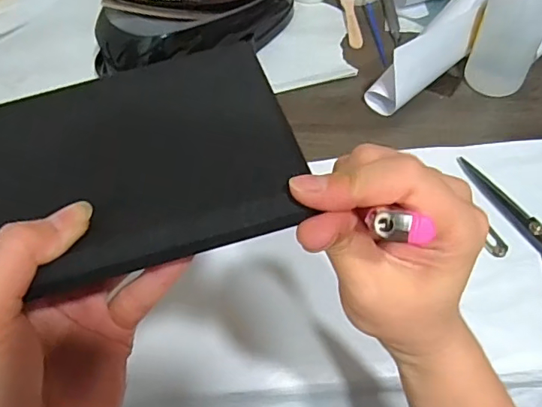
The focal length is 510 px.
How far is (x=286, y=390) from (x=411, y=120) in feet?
1.198

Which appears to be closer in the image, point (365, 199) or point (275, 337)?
point (365, 199)

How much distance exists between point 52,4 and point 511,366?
0.804 m

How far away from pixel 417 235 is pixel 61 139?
0.984 ft

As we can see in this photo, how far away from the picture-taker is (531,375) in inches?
18.44

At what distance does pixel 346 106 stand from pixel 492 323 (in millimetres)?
316

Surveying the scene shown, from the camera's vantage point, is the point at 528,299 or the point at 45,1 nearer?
the point at 528,299

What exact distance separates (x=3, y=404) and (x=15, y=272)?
0.146 feet

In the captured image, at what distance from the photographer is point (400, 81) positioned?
0.606m

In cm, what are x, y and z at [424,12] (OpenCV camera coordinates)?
(23.5, -29.2, 76.0)

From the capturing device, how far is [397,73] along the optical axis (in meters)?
0.599

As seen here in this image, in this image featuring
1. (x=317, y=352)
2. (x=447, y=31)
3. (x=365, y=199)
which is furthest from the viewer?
(x=447, y=31)

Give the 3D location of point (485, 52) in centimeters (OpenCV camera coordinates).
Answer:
(27.3, -19.2, 63.0)

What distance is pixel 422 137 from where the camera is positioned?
0.631m

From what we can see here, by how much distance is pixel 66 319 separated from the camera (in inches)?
9.15

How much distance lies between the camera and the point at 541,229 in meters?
0.528

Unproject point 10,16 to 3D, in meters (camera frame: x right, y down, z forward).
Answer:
(-0.394, -0.284, 0.787)

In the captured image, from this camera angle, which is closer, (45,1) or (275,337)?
(275,337)

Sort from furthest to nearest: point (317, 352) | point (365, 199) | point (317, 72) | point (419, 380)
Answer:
point (317, 72) → point (317, 352) → point (419, 380) → point (365, 199)

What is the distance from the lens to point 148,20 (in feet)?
2.069

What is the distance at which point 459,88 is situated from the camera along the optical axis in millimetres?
665

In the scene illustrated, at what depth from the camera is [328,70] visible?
0.691 m

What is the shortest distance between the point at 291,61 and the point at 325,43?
0.063 metres
